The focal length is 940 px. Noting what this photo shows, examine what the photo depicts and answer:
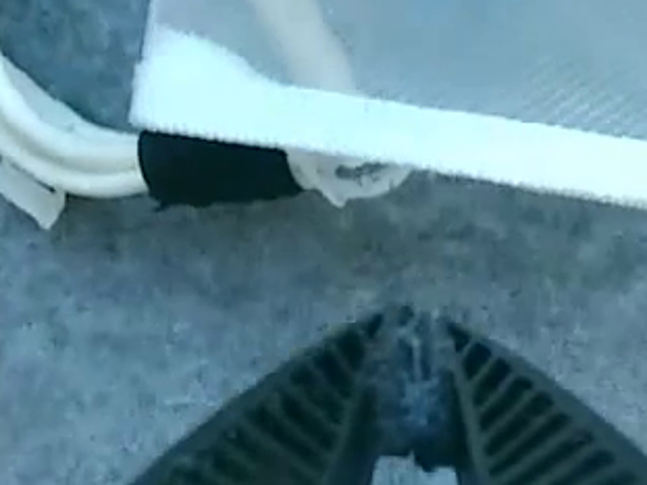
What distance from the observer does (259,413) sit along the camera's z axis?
10.9cm

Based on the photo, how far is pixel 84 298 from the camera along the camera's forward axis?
8.57 inches

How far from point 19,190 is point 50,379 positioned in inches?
1.66

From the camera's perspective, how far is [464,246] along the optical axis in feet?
0.636

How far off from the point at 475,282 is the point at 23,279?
0.325 ft

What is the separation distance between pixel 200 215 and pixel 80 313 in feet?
0.116

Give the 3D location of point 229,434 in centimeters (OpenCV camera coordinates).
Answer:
(-1.0, 2.0, 10.6)

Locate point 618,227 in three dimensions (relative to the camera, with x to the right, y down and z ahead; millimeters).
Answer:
(60, -3, 184)

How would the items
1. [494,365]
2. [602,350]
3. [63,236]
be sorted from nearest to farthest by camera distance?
1. [494,365]
2. [602,350]
3. [63,236]

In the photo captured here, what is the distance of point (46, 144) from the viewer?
7.68 inches

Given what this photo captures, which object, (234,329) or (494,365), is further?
(234,329)

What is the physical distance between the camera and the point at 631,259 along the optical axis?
0.607 ft

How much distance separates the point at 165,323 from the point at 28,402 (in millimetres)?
37

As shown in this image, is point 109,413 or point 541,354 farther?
point 109,413

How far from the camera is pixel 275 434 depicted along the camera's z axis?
0.107 m

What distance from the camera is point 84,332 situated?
0.219 metres

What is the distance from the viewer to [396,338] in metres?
0.121

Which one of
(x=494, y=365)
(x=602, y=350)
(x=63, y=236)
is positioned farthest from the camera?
(x=63, y=236)

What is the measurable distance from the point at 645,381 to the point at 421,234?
2.19 inches

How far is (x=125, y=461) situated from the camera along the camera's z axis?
0.730 feet

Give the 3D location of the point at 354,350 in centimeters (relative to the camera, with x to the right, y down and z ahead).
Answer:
(0.4, 1.4, 12.1)

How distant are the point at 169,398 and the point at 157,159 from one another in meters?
0.059

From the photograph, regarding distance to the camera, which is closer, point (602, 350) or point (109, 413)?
point (602, 350)
